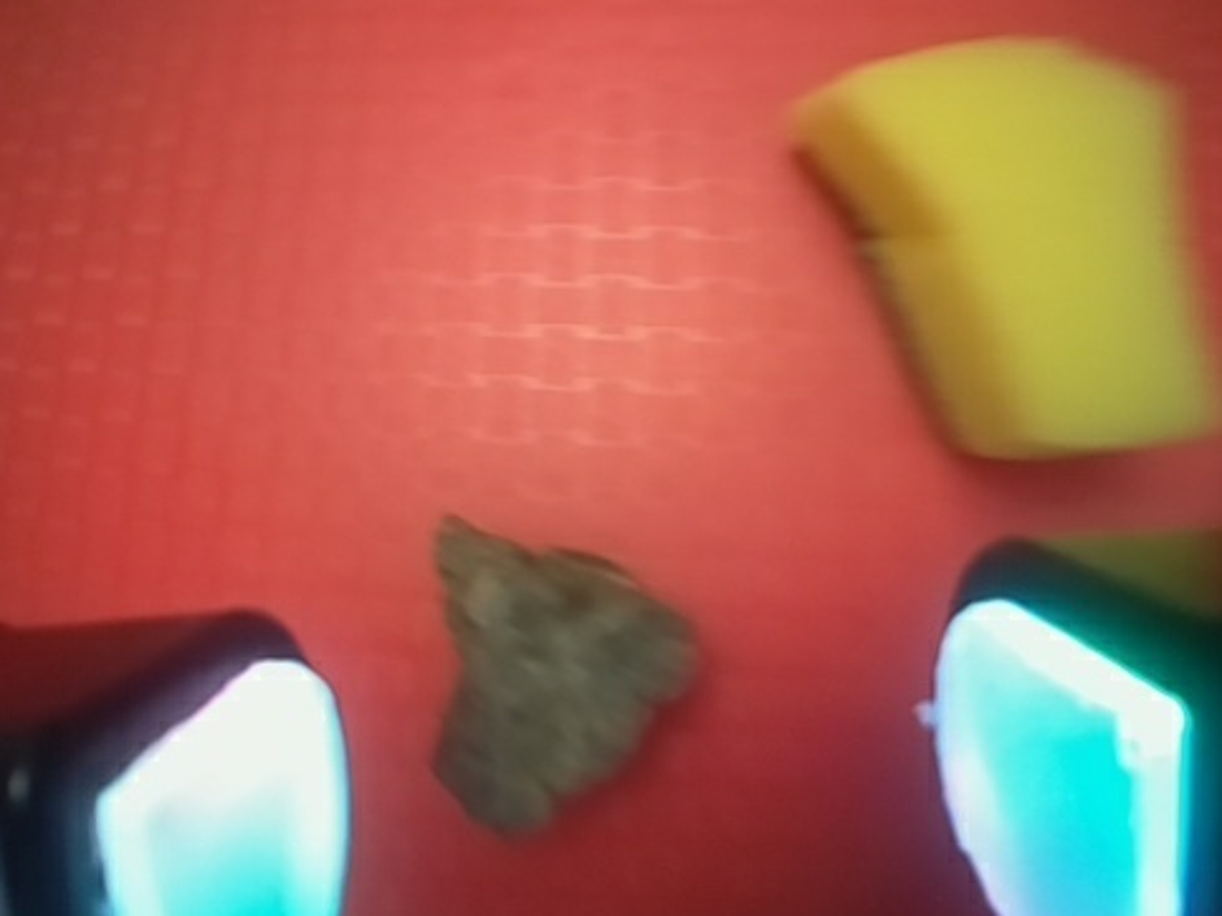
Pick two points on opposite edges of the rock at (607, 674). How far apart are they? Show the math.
Real span ≈ 2.9 cm
Edge pixels: (455, 676), (693, 673)
Span in the image = sqrt((693 - 455)^2 + (676 - 673)^2) = 238 px
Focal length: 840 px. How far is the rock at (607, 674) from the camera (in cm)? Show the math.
Depth = focal length * real span / span in the image = 840 * 2.9 / 238 = 10.2 cm
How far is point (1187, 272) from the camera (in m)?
0.128
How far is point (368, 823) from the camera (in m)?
0.122
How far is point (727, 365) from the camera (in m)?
0.131
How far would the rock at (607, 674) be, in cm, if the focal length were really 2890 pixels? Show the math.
Depth = focal length * real span / span in the image = 2890 * 2.9 / 238 = 35.2 cm
